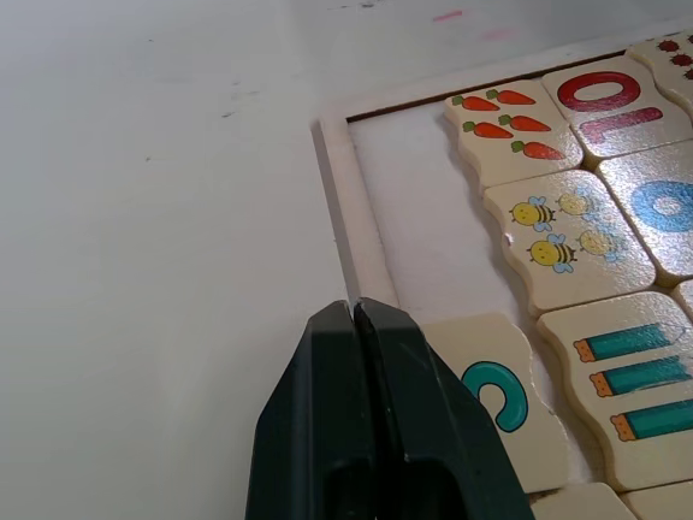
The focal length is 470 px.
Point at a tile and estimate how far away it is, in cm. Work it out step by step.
Location: (568, 241)
Endpoints: (510, 261), (621, 216)
Size in pixels = sqrt((621 - 510)**2 + (261 - 216)**2) = 120 px
Real size ~ 2.8 cm
Distance from the camera = focal length * real size / size in pixels = 470 * 2.8 / 120 = 11.0 cm
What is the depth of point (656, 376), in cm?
9.1
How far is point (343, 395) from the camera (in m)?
0.068
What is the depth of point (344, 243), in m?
0.124
